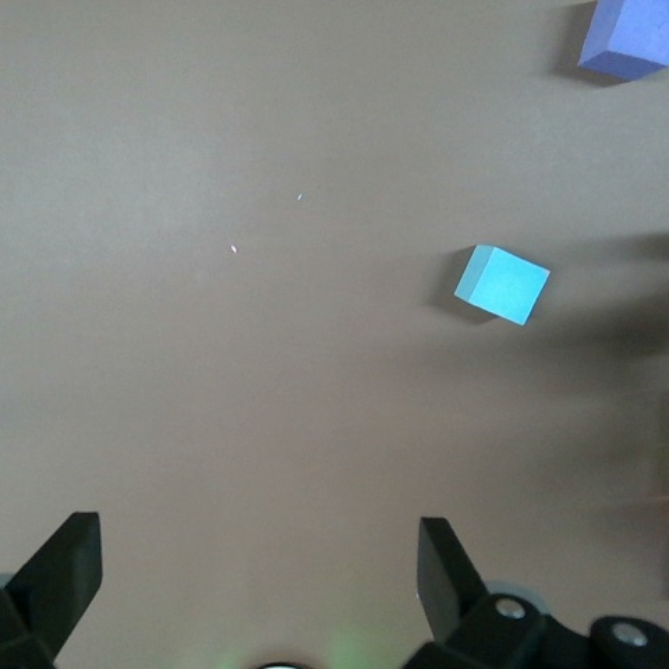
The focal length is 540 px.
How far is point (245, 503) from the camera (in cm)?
65.4
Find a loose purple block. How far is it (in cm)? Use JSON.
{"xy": [636, 35], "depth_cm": 47.6}
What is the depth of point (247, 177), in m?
0.571
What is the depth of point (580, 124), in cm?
54.7
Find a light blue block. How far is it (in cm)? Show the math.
Pixel: (502, 283)
Opposite edges: (464, 266), (536, 299)
Apparent span = √((536 - 464)² + (299 - 266)²) = 79 px
Actual span ≈ 8.0 cm
Depth = focal length × actual span / apparent span = 540 × 8.0 / 79 = 54.7 cm
